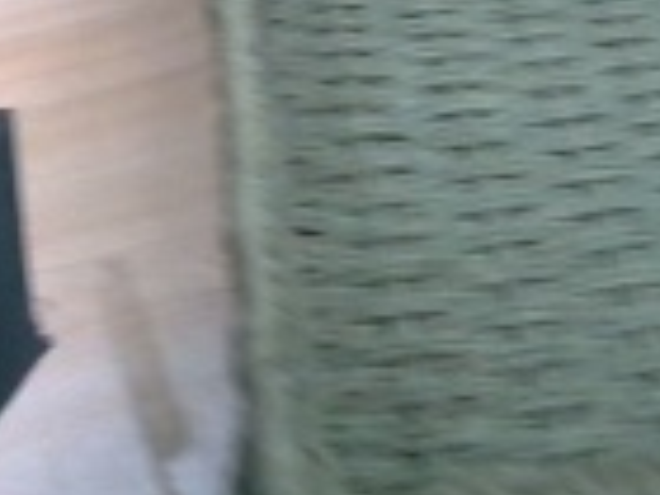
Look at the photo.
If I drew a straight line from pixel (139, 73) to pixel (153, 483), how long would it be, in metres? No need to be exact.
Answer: approximately 0.12 m
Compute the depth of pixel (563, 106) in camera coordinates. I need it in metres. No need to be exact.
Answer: approximately 0.28 m
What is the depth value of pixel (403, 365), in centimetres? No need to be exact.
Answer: approximately 23 cm
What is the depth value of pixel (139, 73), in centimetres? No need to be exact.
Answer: approximately 29 cm
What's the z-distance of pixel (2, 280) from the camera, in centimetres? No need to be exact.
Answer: approximately 9 cm
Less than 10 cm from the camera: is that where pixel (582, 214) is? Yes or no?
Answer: no
